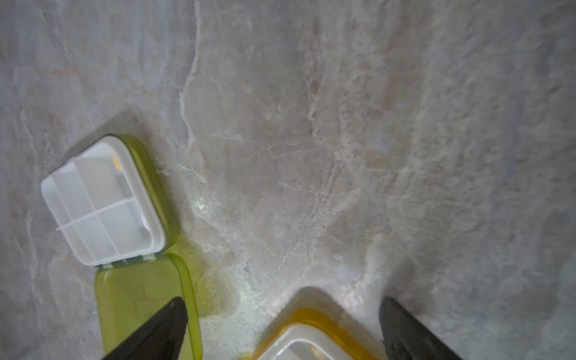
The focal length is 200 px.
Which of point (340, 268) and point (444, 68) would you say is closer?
point (444, 68)

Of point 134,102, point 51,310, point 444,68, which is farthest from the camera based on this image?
point 51,310

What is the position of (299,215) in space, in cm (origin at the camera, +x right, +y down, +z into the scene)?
(1.0, 1.2, 10.4)

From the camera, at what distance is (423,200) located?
8.4cm

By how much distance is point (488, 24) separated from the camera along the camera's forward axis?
0.219 ft

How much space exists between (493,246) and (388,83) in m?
0.073

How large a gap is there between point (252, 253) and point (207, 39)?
0.352 ft

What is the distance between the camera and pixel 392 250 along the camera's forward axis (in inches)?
3.65

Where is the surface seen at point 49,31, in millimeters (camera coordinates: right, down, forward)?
(-150, -98, 133)

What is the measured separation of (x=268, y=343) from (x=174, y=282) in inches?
2.91

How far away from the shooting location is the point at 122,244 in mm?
137

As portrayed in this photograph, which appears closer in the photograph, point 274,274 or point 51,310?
point 274,274

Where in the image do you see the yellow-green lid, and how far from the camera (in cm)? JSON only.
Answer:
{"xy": [140, 296], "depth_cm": 15.4}

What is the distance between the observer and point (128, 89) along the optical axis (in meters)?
0.122

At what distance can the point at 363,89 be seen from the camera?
0.270 feet

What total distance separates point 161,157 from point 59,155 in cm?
10.8

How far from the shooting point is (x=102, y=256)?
14.6 cm

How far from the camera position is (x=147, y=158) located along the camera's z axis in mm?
126
